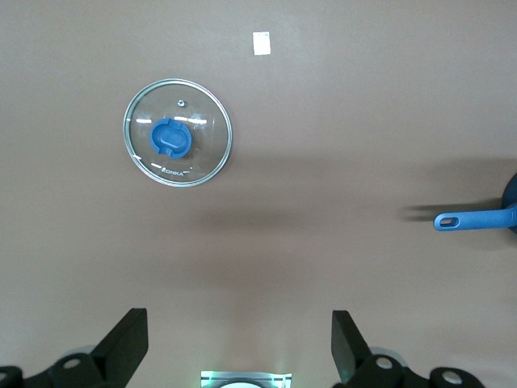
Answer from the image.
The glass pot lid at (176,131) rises 49 mm from the table.
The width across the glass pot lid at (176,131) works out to 172 mm.
